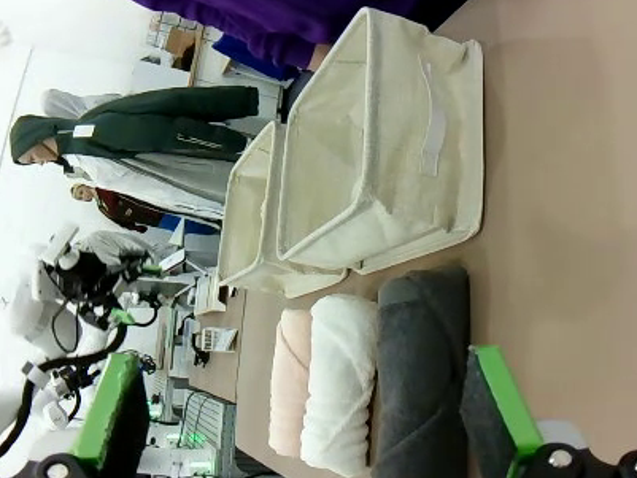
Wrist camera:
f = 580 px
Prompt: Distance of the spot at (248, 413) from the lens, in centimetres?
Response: I'd say 116.9 centimetres.

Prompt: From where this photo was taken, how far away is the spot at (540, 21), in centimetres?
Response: About 48.9 centimetres from the camera.

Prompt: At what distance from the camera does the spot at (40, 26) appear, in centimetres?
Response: That's 482.0 centimetres.

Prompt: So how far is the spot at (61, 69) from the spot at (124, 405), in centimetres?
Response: That's roughly 624.8 centimetres.

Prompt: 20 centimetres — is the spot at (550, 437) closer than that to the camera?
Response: yep

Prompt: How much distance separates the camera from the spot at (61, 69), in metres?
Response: The spot at (61, 69) sits about 5.471 metres away.

